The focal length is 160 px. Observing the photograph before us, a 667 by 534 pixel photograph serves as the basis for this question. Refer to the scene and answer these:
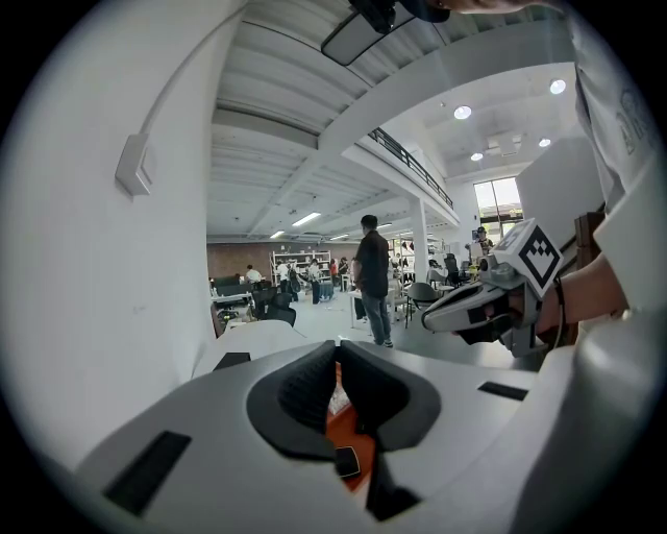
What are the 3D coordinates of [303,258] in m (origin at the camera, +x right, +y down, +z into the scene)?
(-0.959, -0.260, 4.902)

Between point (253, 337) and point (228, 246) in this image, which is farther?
point (228, 246)

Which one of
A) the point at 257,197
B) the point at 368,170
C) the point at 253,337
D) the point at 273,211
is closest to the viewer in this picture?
the point at 253,337

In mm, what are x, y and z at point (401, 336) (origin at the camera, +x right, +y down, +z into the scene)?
(1037, 1077, 2198)

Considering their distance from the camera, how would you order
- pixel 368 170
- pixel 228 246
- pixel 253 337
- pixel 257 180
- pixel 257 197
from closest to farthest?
pixel 253 337
pixel 368 170
pixel 257 180
pixel 257 197
pixel 228 246

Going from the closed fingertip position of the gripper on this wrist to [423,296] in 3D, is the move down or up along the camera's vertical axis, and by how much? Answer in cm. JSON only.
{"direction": "down", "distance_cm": 36.4}

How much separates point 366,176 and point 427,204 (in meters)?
2.15

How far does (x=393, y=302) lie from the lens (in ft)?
10.07

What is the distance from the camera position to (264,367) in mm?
68

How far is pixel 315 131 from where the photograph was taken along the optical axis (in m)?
1.43

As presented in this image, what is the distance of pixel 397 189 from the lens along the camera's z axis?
253.4 cm

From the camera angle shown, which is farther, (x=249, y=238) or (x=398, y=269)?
(x=249, y=238)

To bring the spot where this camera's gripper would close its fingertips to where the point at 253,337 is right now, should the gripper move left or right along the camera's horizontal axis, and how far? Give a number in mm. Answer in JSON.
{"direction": "left", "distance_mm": 453}

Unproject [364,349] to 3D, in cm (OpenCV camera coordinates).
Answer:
(1.8, 5.1, 8.9)

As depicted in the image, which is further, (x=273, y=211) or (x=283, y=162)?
(x=273, y=211)

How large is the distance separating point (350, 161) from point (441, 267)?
3751mm

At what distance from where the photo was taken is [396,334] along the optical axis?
7.526 feet

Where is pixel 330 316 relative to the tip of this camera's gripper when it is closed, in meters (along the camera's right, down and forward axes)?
(-0.087, 1.137, 3.519)

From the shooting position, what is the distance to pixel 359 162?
5.758 feet

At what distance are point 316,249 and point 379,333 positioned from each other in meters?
3.62

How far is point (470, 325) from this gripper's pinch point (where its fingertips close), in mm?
150

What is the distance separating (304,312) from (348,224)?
9.570 ft

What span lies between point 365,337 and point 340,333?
0.49 meters

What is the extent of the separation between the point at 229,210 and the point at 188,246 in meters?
3.18

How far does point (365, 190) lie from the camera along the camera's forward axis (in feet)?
10.23

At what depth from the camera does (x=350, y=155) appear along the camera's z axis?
1.66 metres

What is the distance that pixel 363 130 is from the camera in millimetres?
1169
